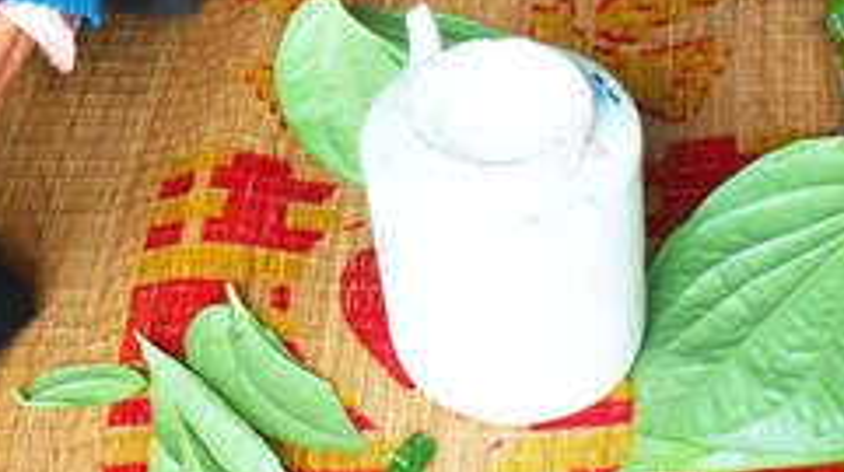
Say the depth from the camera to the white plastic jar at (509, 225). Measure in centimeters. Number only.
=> 133.8
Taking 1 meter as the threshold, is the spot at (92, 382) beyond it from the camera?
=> Yes.
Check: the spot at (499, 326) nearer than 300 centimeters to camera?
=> Yes.
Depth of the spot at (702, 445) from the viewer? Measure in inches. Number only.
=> 56.9
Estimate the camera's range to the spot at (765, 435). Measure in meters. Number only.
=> 1.431
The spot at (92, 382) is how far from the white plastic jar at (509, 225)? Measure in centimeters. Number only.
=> 32.1
